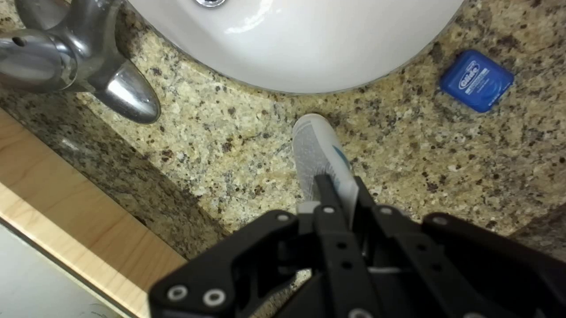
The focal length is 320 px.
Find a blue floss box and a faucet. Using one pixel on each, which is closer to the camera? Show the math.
Blue floss box: at (476, 81), depth ≈ 28.4 cm
Faucet: at (59, 54), depth ≈ 24.8 cm
Compare the depths: 24.8 < 28.4
Closer: faucet
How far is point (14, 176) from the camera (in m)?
0.231
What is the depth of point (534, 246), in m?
0.333
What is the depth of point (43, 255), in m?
0.229
